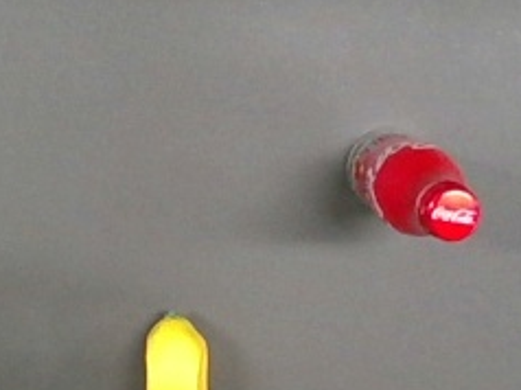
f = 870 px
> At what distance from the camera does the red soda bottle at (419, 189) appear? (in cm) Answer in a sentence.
I'd say 45.7 centimetres.
